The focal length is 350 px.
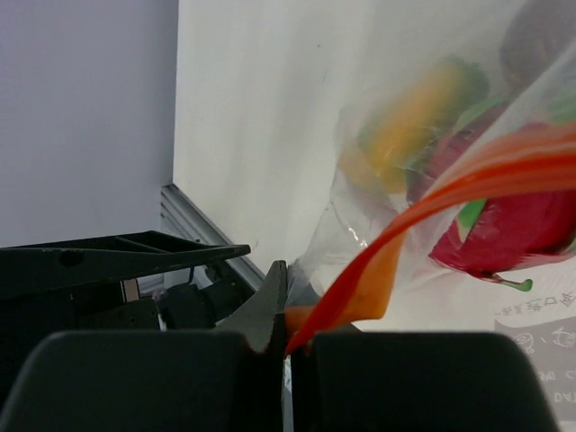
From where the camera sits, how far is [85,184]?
2.181 ft

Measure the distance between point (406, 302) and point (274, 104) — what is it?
285mm

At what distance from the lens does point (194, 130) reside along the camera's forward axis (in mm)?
612

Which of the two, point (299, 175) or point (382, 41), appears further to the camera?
point (299, 175)

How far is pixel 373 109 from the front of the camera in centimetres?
34.5

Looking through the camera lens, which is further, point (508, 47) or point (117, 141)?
point (117, 141)

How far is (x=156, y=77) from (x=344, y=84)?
0.43m

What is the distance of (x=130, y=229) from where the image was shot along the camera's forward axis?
0.79m

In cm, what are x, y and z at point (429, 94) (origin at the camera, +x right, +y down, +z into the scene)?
(11.8, -10.8, 30.0)

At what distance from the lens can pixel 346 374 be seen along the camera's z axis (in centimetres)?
3.1

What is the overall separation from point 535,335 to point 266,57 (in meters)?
0.40

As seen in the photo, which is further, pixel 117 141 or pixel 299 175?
pixel 117 141

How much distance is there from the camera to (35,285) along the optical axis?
14.9cm

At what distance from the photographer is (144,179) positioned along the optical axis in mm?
745

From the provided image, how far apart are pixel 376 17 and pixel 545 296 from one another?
0.28 m

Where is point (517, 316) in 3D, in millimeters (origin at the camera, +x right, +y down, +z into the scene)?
(190, 82, 295)

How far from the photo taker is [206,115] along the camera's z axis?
0.57 meters

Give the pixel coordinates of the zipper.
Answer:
(504,166)
